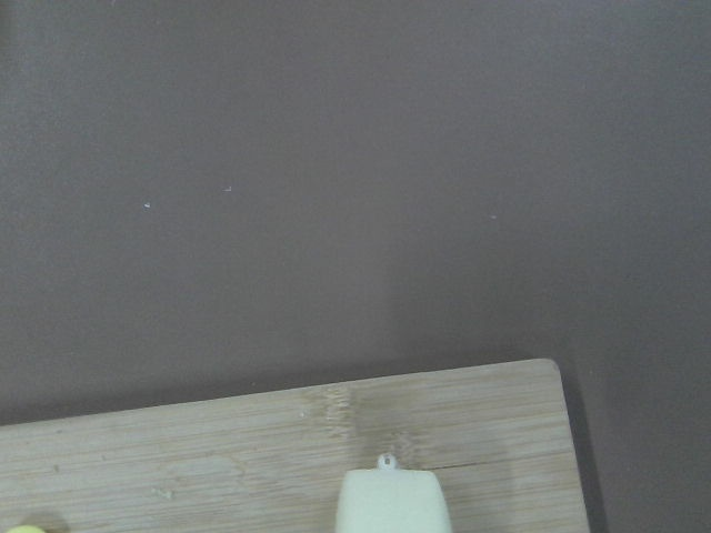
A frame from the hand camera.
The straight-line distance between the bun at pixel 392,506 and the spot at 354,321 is eight centimetres.
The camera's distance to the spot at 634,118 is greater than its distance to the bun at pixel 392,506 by seven centimetres.
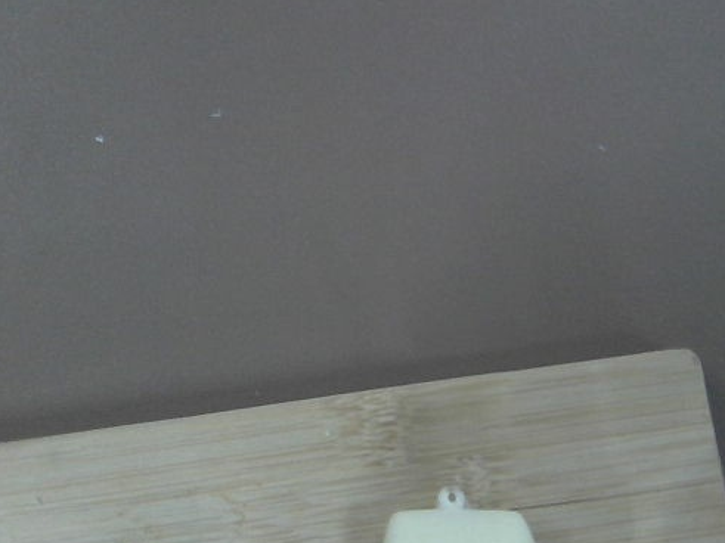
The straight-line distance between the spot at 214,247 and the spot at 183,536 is eight centimetres.
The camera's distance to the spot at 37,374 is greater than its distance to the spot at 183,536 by three centimetres.
